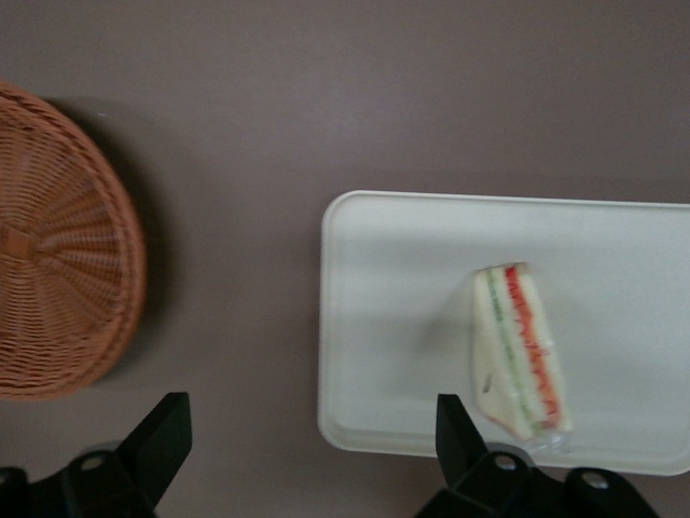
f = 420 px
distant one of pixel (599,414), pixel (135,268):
pixel (599,414)
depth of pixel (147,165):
15 inches
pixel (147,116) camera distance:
15 inches
